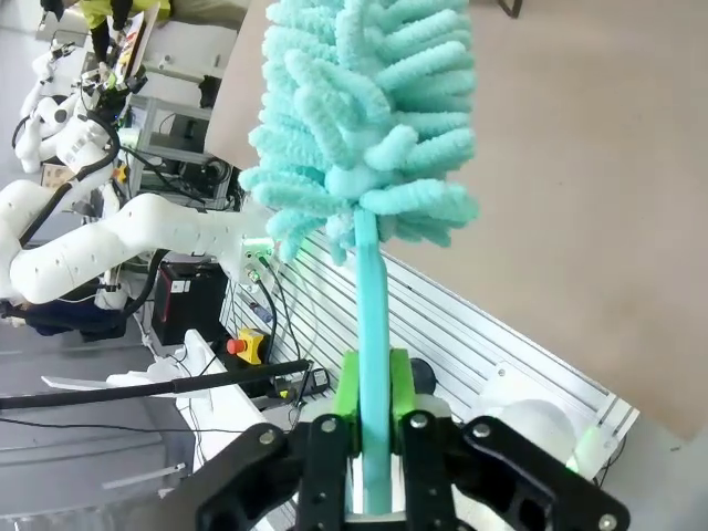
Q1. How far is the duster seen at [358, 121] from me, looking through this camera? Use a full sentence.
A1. From where the picture was taken, the duster seen at [358, 121] is about 113 mm away.

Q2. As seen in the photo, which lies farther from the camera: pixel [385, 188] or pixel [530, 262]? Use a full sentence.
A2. Of pixel [385, 188] and pixel [530, 262], the more distant from the viewpoint is pixel [530, 262].

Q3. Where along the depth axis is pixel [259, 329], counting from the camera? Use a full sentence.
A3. Measured from the camera, pixel [259, 329] is 1016 mm away.

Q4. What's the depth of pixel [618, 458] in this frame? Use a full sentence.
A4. From the viewpoint of this photo, pixel [618, 458] is 1023 mm away.

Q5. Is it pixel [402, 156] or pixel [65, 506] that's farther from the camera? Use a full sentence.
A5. Of pixel [402, 156] and pixel [65, 506], the camera is farther from pixel [65, 506].

